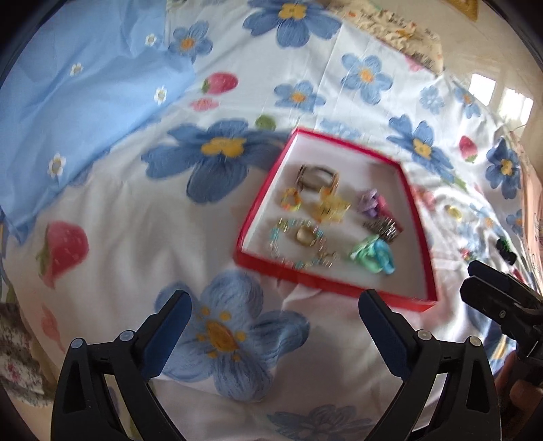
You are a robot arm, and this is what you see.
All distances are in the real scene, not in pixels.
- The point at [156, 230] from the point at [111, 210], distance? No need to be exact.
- Around 9 centimeters
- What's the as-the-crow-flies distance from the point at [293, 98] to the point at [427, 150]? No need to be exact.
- Around 47 centimeters
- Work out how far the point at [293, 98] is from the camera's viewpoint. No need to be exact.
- Around 50 centimeters
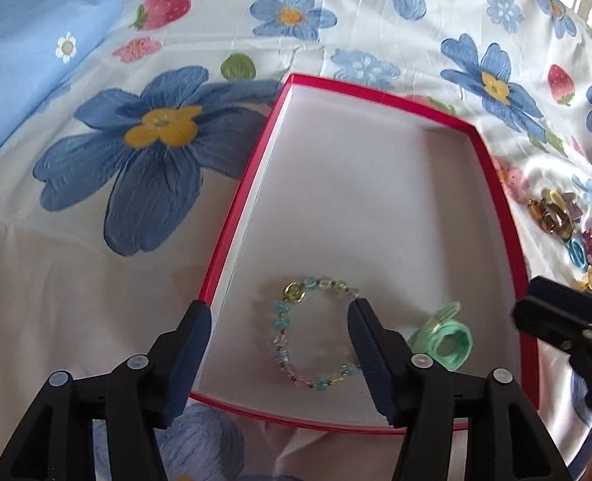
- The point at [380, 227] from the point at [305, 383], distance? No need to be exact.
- Around 12 centimeters
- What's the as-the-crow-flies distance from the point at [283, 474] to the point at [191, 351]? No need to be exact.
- Around 9 centimeters
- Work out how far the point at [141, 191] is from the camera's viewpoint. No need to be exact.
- Around 21 centimeters
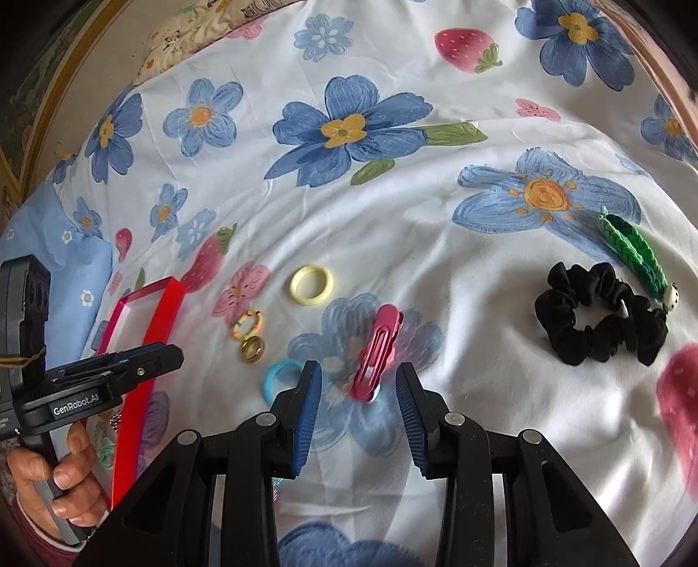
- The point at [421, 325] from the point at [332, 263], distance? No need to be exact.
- Around 9 centimeters
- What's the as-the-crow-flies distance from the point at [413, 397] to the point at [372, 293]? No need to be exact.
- Around 10 centimeters
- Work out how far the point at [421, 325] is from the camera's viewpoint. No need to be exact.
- Around 16 centimeters
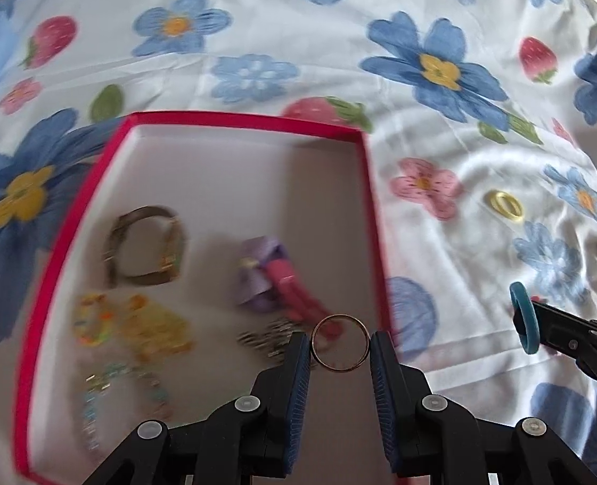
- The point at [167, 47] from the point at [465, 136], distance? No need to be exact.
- Around 43 centimeters
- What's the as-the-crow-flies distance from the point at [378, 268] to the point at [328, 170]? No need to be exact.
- Around 11 centimeters
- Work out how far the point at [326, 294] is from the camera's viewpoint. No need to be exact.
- Around 21 centimeters
